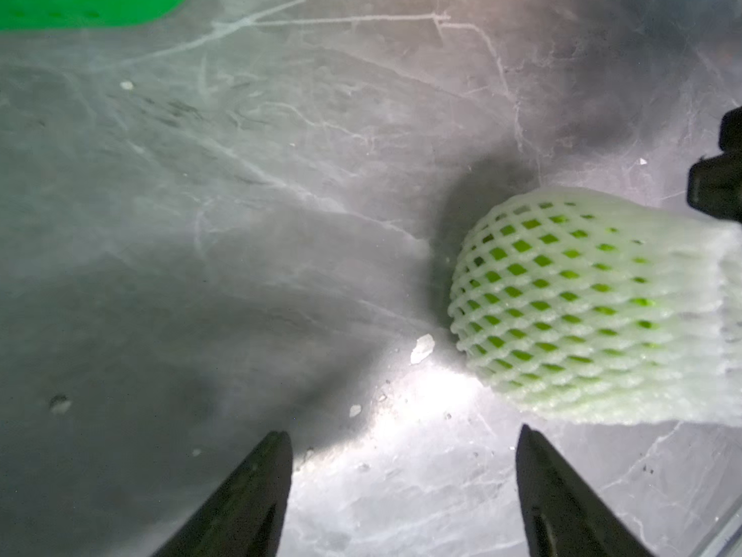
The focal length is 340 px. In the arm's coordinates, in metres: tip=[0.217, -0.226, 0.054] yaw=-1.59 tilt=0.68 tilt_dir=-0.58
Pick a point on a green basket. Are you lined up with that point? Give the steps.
Green basket: at (53, 0)
Going straight down, the gripper lands at: (370, 403)
Offset right in the image ≈ -0.095 m
Offset up in the image ≈ 0.115 m
Image right, in the arm's axes = (cos(yaw), sin(yaw)) = (cos(-1.59), sin(-1.59)) = (-0.019, -1.000)
Image up, in the arm's axes = (-sin(yaw), cos(yaw)) = (1.000, -0.019)
Move = offset right × image right + offset up × image up = -0.095 × (-0.019, -1.000) + 0.115 × (1.000, -0.019) = (0.117, 0.093) m
Target = tip + move = (0.217, -0.226) + (0.117, 0.093) = (0.334, -0.133) m
Length of the move = √(0.117² + 0.093²) = 0.149 m
Lined up (within 0.02 m)? 0.149 ≥ 0.02, so no
